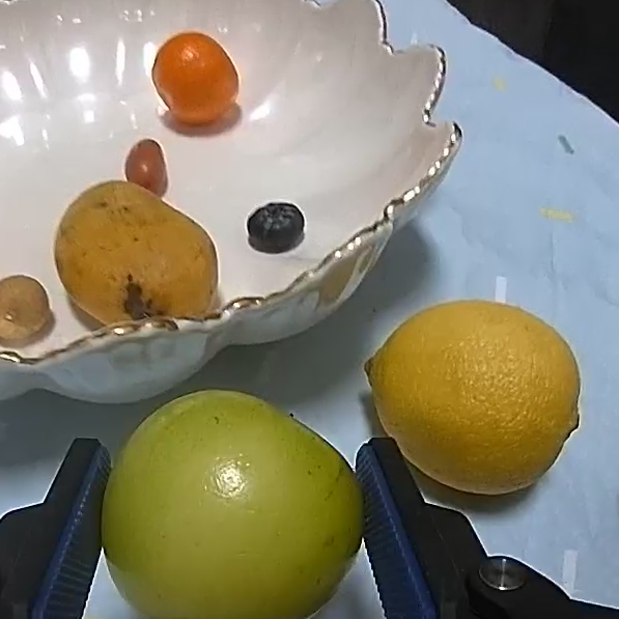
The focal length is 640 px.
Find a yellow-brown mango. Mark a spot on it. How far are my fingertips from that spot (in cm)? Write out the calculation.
Where the fingertips would meet: pixel (232, 459), depth ≈ 13.1 cm
Yellow-brown mango: pixel (134, 261), depth ≈ 19.5 cm
Forward = object depth - fingertip depth = 19.5 - 13.1 = 6.4 cm
Right of the fingertips ≈ -3.0 cm
Down from the fingertips ≈ -4.4 cm
Total distance = √(forward² + right² + down²) = √(6.4² + (-3.0)² + (-4.4)²) = 8.3 cm
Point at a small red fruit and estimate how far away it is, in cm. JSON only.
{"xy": [145, 162], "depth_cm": 26.6}
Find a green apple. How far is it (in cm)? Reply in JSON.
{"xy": [229, 513], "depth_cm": 9.5}
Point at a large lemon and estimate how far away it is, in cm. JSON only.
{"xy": [473, 393], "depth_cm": 15.3}
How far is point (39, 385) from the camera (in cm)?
16.0
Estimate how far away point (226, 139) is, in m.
0.30
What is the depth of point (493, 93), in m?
0.33
